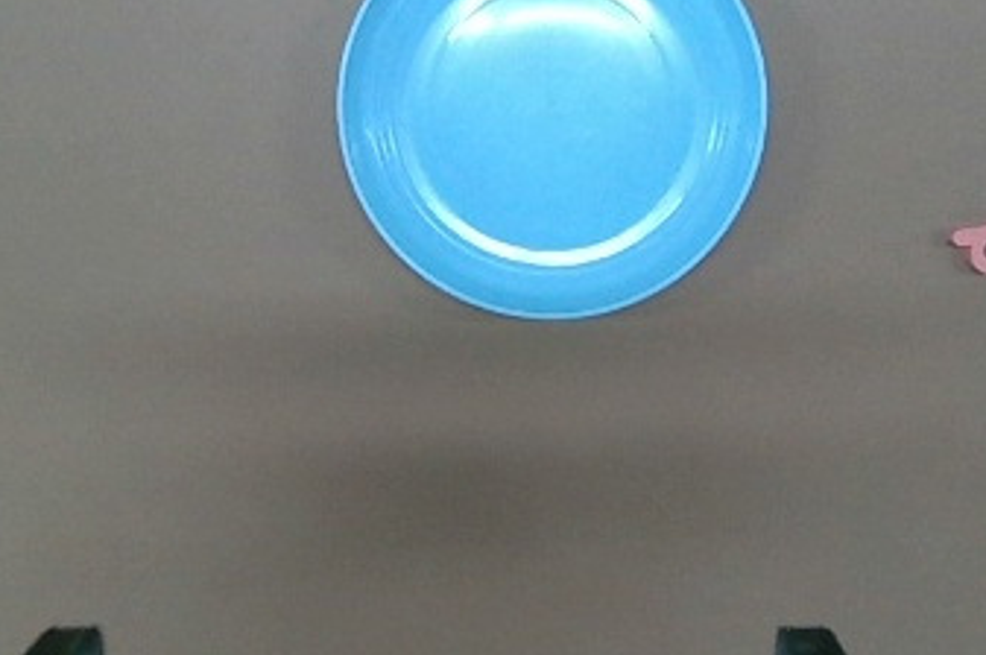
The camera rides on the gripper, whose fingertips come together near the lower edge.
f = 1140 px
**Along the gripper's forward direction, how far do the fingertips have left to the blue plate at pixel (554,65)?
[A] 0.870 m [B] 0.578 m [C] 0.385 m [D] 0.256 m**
C

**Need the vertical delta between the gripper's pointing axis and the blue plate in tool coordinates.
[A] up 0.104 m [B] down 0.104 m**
A

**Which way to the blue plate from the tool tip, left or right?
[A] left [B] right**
B

